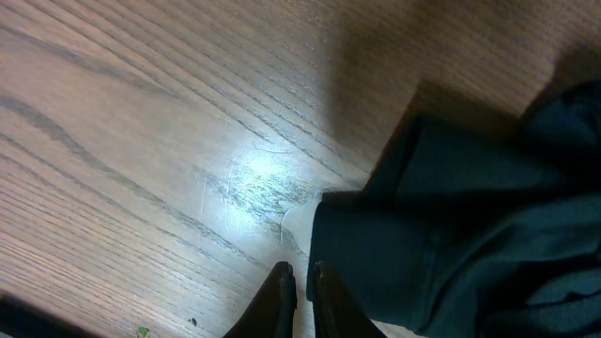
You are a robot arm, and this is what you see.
which nearer pixel (259, 303) or pixel (354, 103): Pixel (259, 303).
further back: pixel (45, 240) or pixel (107, 55): Pixel (45, 240).
true distance pixel (45, 240) to pixel (354, 103): 8.9 in.
pixel (317, 93) distance from viewpoint: 6.5 in.
lens-to-pixel (452, 272) distance: 6.0 in.
pixel (171, 42) camera range: 6.4 in.
distance pixel (259, 303) to pixel (452, 272): 4.9 in.
